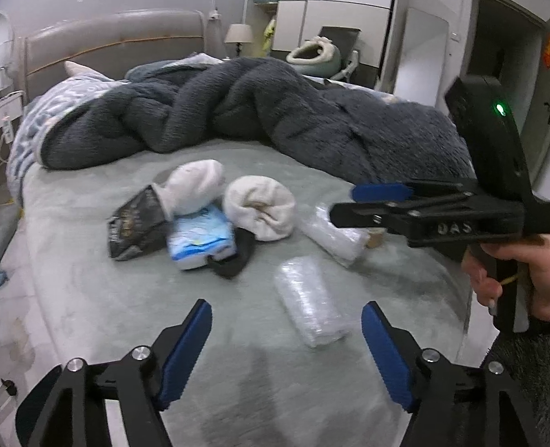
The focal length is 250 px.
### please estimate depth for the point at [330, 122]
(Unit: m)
0.387 meters

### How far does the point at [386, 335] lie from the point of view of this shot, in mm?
82 millimeters

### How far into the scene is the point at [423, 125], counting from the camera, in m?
0.237 meters

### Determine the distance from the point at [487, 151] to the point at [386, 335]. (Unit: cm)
13.3 centimeters

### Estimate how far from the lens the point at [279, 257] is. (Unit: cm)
22.5 centimeters

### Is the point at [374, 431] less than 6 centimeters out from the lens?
No

